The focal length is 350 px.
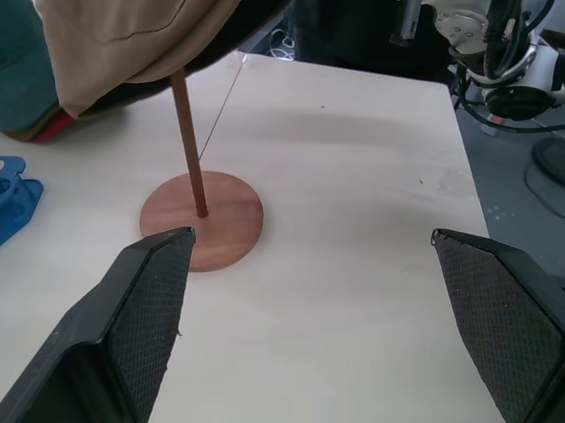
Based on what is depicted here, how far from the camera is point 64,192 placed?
0.43 metres

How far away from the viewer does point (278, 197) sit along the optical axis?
0.45 meters

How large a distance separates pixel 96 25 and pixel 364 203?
34.5 cm

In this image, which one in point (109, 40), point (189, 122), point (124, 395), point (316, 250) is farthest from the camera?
point (316, 250)

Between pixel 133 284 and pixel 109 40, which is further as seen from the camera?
pixel 109 40

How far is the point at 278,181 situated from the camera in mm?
463

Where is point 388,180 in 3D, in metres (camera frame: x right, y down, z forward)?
(0.148, -0.045, 0.483)

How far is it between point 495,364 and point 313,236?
339 mm

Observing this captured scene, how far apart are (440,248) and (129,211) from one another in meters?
0.39

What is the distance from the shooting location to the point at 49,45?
213 millimetres

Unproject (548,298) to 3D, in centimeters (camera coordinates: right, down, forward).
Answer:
(5.0, 1.6, 6.4)

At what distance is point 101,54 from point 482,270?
226mm

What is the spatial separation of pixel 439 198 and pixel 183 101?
1.173 feet

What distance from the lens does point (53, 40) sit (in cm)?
21.0

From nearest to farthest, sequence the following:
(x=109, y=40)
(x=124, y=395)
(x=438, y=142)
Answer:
(x=124, y=395) < (x=109, y=40) < (x=438, y=142)

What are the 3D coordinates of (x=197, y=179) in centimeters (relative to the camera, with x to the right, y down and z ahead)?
(-8.7, -3.4, 35.5)

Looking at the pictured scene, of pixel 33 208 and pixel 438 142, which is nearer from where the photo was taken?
pixel 33 208

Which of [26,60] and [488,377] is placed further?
[26,60]

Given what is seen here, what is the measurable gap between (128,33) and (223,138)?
317 millimetres

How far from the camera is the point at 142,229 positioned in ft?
1.26

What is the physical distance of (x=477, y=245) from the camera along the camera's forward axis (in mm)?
82

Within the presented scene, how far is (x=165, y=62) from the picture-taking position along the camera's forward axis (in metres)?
0.20

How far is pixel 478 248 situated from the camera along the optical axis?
0.264ft
